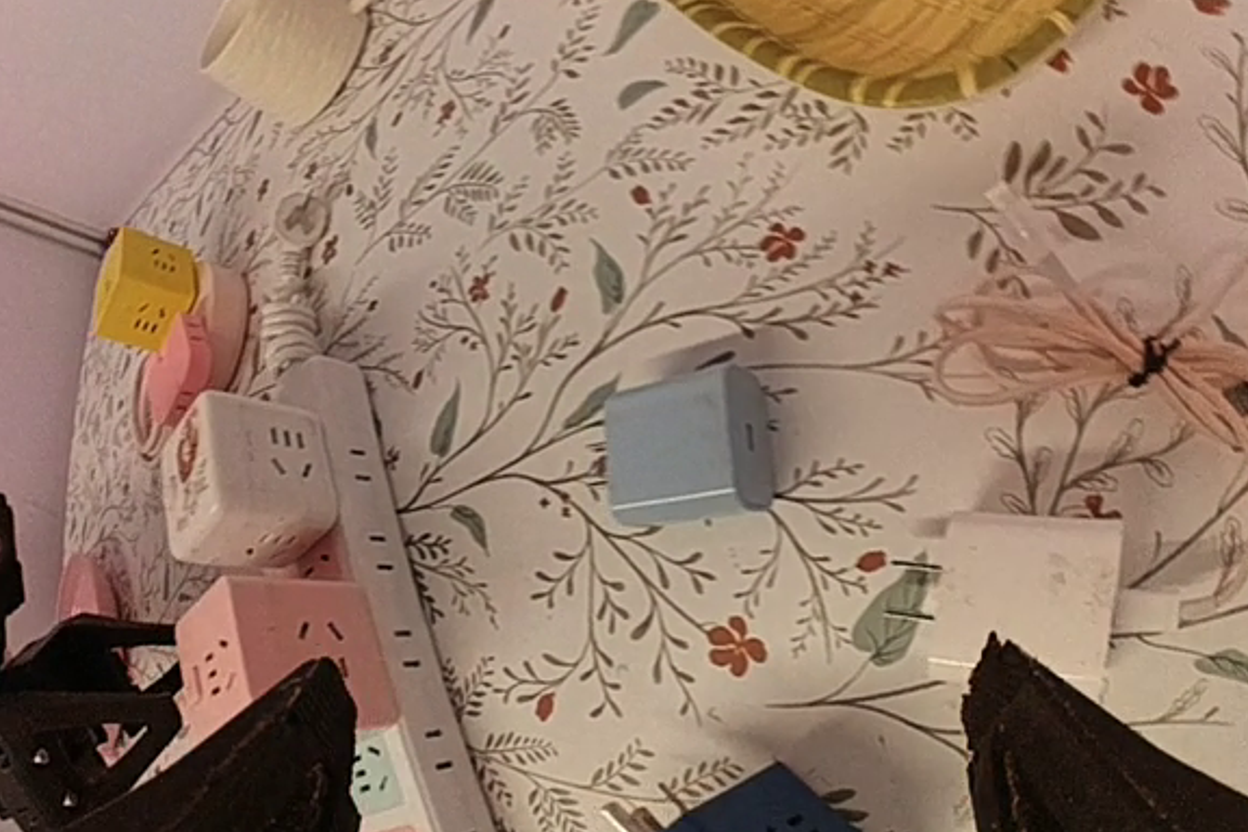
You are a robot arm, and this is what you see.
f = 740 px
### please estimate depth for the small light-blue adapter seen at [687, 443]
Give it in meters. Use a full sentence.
Along the camera's viewing axis, the small light-blue adapter seen at [687, 443] is 0.201 m out.

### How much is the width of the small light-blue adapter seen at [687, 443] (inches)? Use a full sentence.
The small light-blue adapter seen at [687, 443] is roughly 1.9 in across.

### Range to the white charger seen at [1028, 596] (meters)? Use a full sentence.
The z-distance from the camera to the white charger seen at [1028, 596] is 0.142 m.

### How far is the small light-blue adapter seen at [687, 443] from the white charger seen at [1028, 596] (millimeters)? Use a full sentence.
Going straight from the small light-blue adapter seen at [687, 443] to the white charger seen at [1028, 596] covers 99 mm.

